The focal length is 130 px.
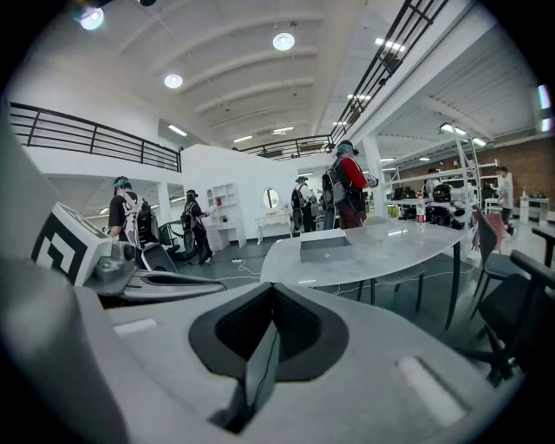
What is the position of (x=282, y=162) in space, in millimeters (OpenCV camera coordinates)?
(201, -1739, 3775)

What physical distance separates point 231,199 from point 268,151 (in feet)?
9.360

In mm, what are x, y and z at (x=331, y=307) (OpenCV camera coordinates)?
(31, 48, 60)

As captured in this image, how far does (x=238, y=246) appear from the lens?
11.912 ft

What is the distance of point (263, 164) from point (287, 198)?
1.268m

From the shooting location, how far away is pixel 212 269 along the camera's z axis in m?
2.323

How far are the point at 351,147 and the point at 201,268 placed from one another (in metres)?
3.245

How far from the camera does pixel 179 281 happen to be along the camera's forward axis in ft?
0.419

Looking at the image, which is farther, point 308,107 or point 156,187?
point 308,107

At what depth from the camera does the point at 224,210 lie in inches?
150.08

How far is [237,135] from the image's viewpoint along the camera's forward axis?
21.565ft

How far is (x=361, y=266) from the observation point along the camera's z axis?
1.402 feet

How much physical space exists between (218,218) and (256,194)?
1.351 metres

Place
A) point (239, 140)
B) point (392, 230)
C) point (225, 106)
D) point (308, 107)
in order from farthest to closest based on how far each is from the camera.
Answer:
point (239, 140) > point (308, 107) > point (225, 106) > point (392, 230)

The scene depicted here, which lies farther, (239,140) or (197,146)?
(239,140)

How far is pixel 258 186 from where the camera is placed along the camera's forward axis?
12.424 feet

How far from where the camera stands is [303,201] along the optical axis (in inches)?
119.88

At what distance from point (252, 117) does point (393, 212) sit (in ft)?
23.955

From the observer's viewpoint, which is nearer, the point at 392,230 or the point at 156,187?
the point at 392,230

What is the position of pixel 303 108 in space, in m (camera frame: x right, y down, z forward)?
(1.413, -5.717, 5.467)

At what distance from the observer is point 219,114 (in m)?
5.007

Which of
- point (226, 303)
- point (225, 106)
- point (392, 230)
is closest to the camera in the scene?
point (226, 303)

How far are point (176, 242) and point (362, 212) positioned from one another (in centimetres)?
392.8
